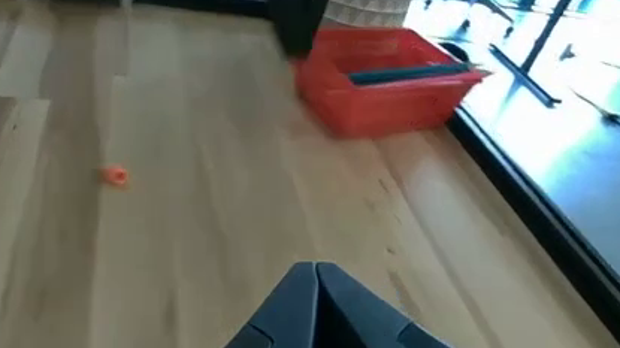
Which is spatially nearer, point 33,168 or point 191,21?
point 33,168

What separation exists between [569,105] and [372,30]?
290.2cm

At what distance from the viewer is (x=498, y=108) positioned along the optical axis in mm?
2720

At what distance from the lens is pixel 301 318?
76 mm

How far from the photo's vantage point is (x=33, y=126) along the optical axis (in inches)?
13.35

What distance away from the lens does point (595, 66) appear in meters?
3.664

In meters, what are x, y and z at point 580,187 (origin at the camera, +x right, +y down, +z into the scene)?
(1.199, 0.064, 2.249)

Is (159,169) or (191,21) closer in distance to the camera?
(159,169)

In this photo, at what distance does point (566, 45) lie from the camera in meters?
3.703

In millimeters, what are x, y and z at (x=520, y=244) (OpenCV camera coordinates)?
(158, 54, 375)

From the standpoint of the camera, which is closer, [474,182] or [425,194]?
[425,194]

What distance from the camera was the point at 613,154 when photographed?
2.591 meters

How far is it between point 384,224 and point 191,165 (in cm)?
14.6

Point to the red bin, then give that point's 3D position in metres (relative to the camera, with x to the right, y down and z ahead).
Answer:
(386, 79), at (0.068, -0.085, 0.454)

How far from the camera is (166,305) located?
0.826 ft

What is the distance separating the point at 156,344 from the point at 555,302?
0.857 ft

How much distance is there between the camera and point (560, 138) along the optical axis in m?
2.608

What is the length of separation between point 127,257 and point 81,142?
115 millimetres
